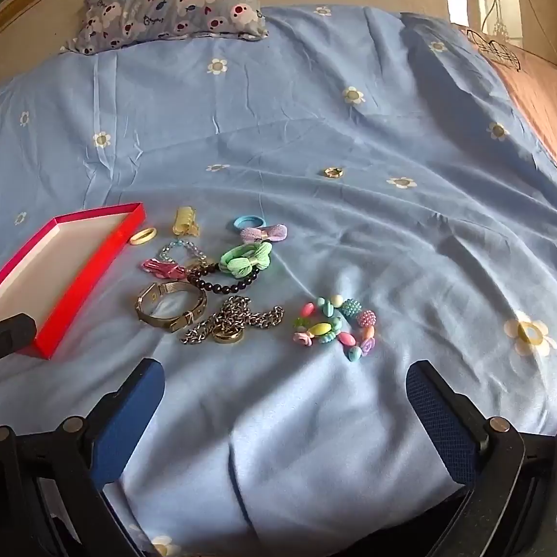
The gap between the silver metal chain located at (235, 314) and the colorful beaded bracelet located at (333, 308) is 0.014 m.
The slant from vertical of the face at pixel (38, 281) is 88 deg.
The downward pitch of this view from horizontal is 39 deg.
